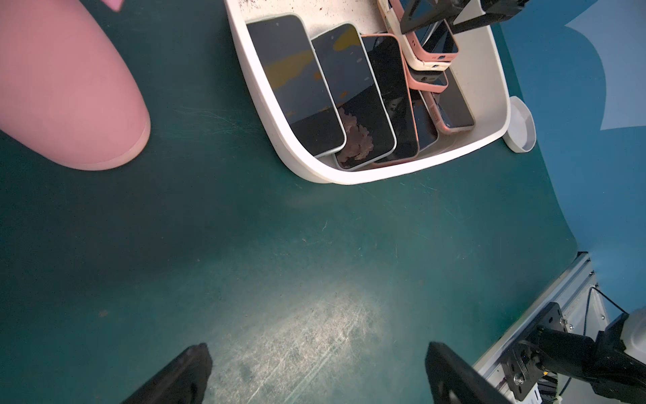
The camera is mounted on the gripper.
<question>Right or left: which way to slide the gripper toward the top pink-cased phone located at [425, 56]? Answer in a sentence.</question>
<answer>To reach the top pink-cased phone located at [425, 56], the hand has to go right.</answer>
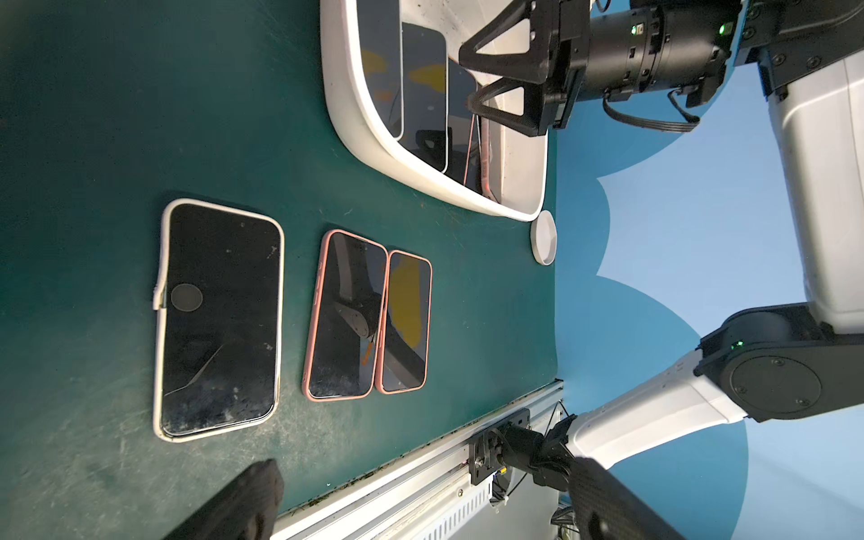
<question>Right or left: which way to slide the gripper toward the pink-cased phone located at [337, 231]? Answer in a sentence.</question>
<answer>To reach the pink-cased phone located at [337, 231], the hand has to go left.</answer>
